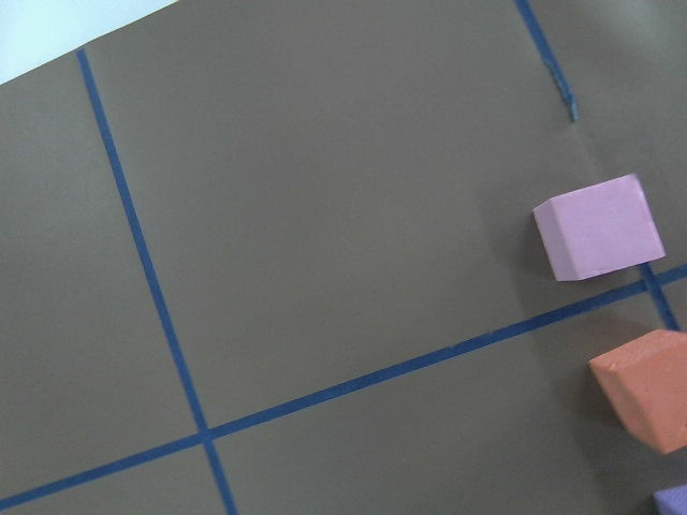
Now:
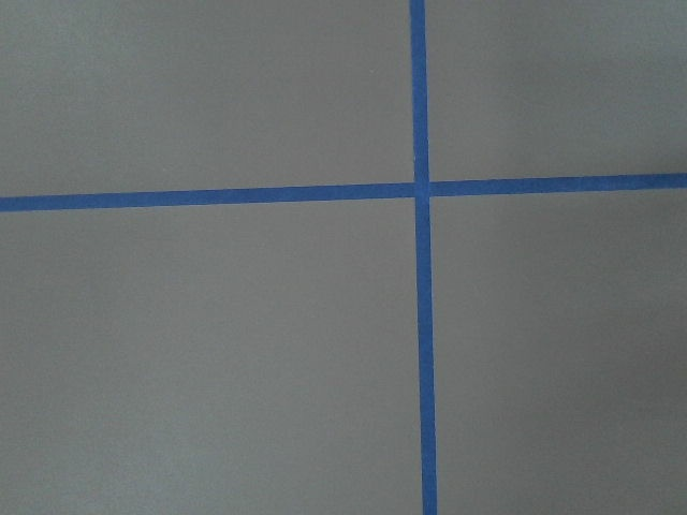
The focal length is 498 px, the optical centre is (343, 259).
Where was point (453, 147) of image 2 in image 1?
[213, 399]
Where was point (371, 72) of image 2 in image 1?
[146, 363]
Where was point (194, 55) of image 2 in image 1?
[34, 386]
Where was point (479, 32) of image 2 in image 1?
[207, 315]
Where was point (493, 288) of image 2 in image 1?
[271, 494]
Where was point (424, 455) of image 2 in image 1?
out of view
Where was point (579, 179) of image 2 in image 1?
[305, 396]
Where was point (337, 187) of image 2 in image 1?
[145, 450]
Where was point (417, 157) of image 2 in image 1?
[191, 413]
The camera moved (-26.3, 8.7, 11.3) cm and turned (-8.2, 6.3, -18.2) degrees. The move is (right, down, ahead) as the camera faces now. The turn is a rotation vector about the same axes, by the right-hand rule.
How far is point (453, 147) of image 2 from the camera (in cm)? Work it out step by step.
Match in image 1: (213, 399)
Lens distortion: small
Without the rotation = (213, 399) rotated by (8.2, -6.3, 18.2) degrees = (130, 273)
Parallax in x = 130 - 453 = -323 px
Pixels from centre = 130 - 343 = -213 px
Depth = (focal length × move right - pixels from centre × move ahead) / parallax = (498 × (-26.3) - (-213) × 11.3) / (-323) = (-13097.4 - (-2406.9)) / (-323) = -10690.5 / (-323) = 33.1 cm
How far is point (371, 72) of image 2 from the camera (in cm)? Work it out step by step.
Match in image 1: (146, 363)
Lens distortion: small
Without the rotation = (146, 363) rotated by (8.2, -6.3, 18.2) degrees = (70, 217)
Parallax in x = 70 - 371 = -301 px
Pixels from centre = 70 - 343 = -273 px
Depth = (focal length × move right - pixels from centre × move ahead) / parallax = (498 × (-26.3) - (-273) × 11.3) / (-301) = (-13097.4 - (-3084.9)) / (-301) = -10012.5 / (-301) = 33.3 cm
